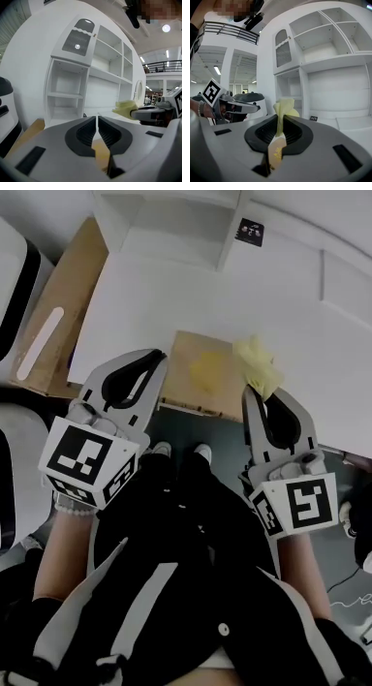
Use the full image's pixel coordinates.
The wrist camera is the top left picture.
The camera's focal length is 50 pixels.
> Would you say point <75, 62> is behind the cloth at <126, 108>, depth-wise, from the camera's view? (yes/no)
yes
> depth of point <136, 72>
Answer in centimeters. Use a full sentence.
Along the camera's viewing axis, point <136, 72> is 116.1 centimeters out.
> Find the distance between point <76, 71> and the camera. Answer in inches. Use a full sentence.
In camera coordinates, point <76, 71> has a depth of 20.7 inches.
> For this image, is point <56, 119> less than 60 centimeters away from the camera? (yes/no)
yes
